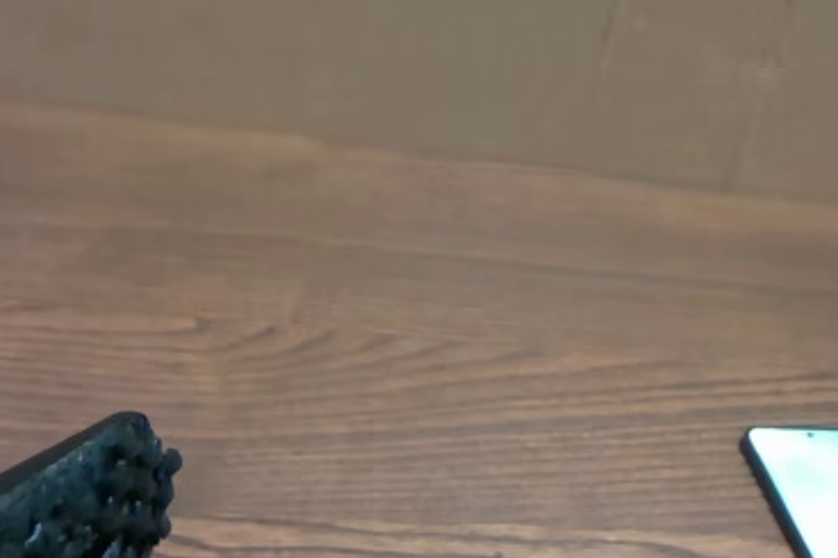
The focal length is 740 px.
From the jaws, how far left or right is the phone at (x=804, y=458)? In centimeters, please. My estimate is 14.3 centimeters right.
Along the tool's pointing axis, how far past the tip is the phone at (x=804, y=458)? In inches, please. 7.9 inches or so.
